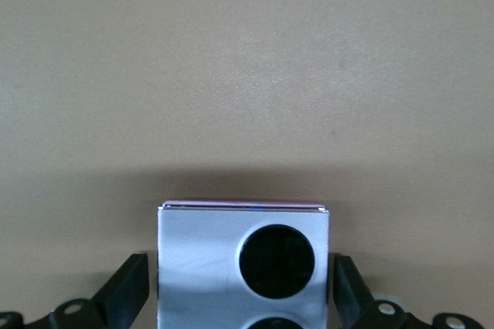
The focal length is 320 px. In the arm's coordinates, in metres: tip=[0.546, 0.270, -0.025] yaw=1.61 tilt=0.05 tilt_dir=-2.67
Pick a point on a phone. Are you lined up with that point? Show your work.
Phone: pixel (202, 249)
Spot straight below the gripper: (242, 262)
Offset right in the image: about -0.014 m
Offset up in the image: about 0.018 m
Image right, in the arm's axes = (cos(yaw), sin(yaw)) = (cos(1.61), sin(1.61)) = (-0.039, 0.999)
Image up, in the arm's axes = (-sin(yaw), cos(yaw)) = (-0.999, -0.039)
Move = offset right * image right + offset up * image up = -0.014 * (-0.039, 0.999) + 0.018 * (-0.999, -0.039) = (-0.017, -0.015) m
New position = tip + move = (0.546, 0.270) + (-0.017, -0.015) = (0.529, 0.255) m
Distance to move = sqrt((-0.017)^2 + (-0.015)^2) = 0.023 m
Lined up (within 0.02 m)? 0.023 >= 0.02, so no
